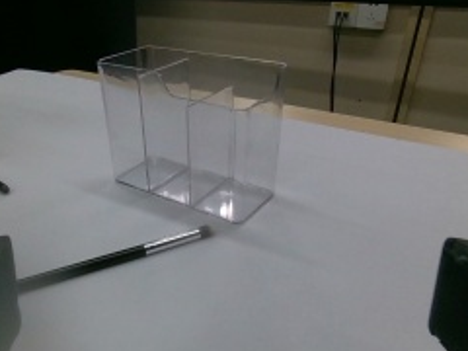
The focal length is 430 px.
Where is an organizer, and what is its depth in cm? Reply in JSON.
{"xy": [197, 172], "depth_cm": 30.0}
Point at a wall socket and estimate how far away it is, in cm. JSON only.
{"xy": [365, 14], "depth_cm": 129.2}
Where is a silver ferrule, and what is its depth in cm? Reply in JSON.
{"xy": [192, 236], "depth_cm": 28.9}
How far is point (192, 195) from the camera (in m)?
0.315
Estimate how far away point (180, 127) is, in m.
0.289
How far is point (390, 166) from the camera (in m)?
0.368
